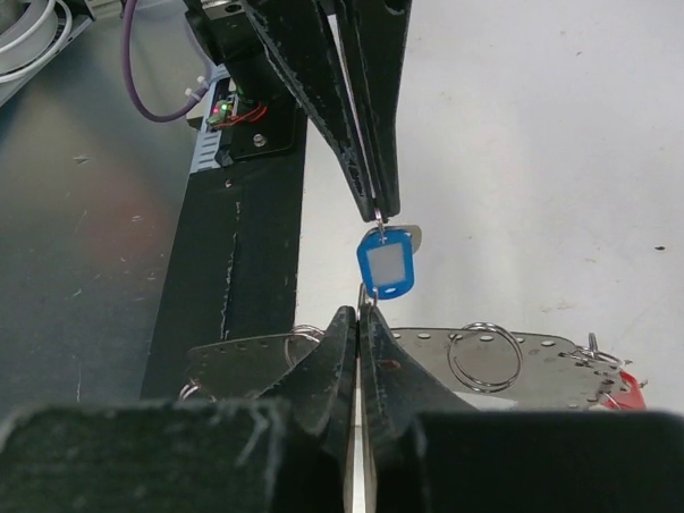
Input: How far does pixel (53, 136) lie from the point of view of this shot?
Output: Estimated at 24.5 in.
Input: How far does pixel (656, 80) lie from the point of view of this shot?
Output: Estimated at 16.4 in.
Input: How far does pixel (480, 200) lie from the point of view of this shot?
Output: Estimated at 15.8 in.
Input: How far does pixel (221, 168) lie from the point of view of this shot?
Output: Estimated at 20.0 in.
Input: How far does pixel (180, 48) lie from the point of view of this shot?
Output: Estimated at 25.5 in.
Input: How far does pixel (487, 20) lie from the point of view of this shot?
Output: Estimated at 20.3 in.
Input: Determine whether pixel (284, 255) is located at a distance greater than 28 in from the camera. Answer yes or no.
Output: no
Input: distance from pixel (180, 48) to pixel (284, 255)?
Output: Estimated: 15.1 in.
